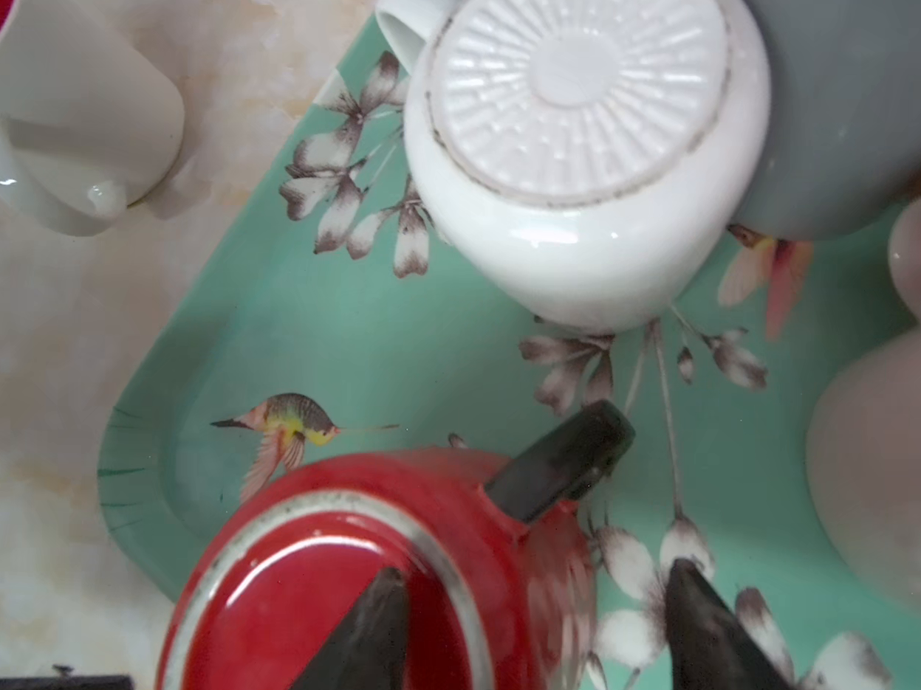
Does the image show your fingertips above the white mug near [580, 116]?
No.

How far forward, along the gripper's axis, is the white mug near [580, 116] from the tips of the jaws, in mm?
63

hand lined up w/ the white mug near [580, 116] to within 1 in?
No.

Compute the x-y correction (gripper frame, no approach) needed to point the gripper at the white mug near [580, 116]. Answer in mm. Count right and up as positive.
(10, 74)

